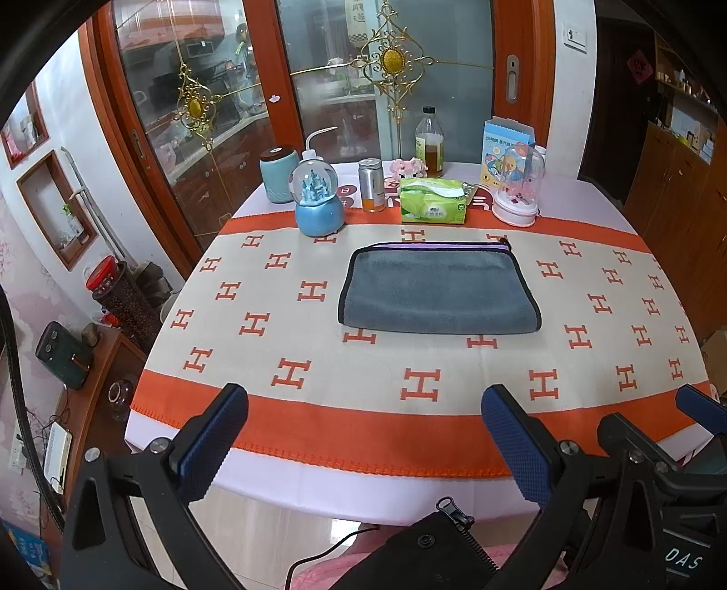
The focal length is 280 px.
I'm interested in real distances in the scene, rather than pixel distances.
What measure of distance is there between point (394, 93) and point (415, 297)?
65.2cm

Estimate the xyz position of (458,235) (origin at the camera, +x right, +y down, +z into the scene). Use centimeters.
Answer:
(19.2, -14.3, 51.7)

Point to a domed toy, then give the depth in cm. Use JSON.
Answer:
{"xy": [518, 188], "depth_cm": 47.7}

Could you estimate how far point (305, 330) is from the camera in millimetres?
414

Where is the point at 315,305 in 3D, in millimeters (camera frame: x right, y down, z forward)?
(-73, -4, 442)

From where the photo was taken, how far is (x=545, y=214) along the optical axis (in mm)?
549

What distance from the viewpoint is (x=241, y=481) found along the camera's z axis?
0.276 meters

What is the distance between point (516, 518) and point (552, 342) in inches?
10.08

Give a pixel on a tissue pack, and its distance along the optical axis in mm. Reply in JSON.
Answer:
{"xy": [433, 199], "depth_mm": 506}

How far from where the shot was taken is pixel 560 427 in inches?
10.58

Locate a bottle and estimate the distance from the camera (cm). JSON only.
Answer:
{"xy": [430, 143], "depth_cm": 60.5}

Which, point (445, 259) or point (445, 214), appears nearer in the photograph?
point (445, 259)

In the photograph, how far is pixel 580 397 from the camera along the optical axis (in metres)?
0.285

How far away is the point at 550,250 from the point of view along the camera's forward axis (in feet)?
1.540

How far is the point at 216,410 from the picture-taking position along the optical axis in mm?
88

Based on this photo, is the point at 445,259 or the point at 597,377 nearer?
the point at 597,377

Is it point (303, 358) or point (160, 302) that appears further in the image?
point (160, 302)

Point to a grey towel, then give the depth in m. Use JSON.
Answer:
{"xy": [438, 290], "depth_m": 0.422}

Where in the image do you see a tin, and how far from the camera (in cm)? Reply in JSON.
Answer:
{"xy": [371, 184], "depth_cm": 54.9}

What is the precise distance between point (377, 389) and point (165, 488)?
0.307 m

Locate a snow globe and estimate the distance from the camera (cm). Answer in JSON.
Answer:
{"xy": [317, 199], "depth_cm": 51.3}

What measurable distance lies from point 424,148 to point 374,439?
2.162 ft

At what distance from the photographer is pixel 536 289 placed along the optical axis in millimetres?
413
